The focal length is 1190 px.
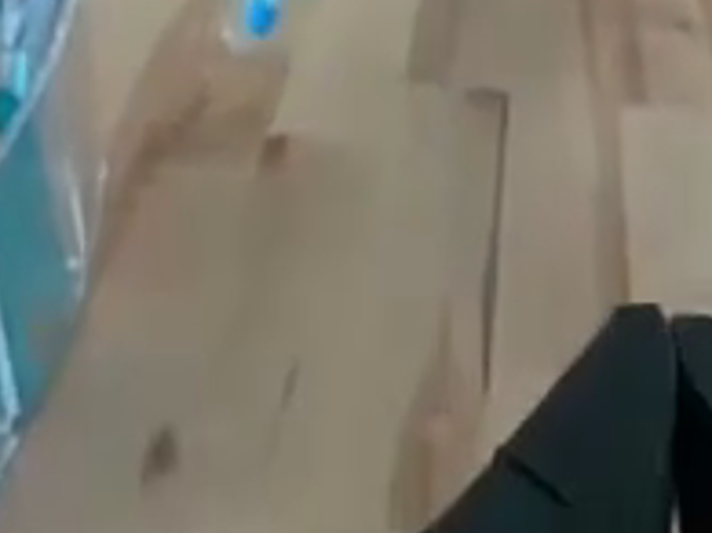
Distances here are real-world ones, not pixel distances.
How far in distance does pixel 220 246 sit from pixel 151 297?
3.1cm

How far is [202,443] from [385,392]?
56 millimetres

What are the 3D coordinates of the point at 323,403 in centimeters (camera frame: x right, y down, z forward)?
(-0.8, 4.1, 37.5)

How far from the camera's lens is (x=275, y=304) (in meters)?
0.407

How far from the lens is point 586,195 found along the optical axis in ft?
1.466

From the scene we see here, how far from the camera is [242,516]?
34.2 centimetres

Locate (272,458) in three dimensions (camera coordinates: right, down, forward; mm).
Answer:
(-22, 55, 359)

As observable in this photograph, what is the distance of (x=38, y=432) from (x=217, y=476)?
0.054m

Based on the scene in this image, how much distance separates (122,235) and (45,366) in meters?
0.077

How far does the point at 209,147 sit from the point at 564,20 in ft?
0.632

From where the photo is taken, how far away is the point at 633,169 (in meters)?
0.461

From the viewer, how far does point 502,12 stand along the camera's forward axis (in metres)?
0.560

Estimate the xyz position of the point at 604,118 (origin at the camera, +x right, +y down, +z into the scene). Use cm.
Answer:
(10.5, -6.2, 48.8)

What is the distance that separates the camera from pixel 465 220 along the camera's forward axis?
435 millimetres

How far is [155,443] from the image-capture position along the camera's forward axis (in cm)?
36.3

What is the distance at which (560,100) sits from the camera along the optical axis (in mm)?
497

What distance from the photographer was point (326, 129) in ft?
1.557
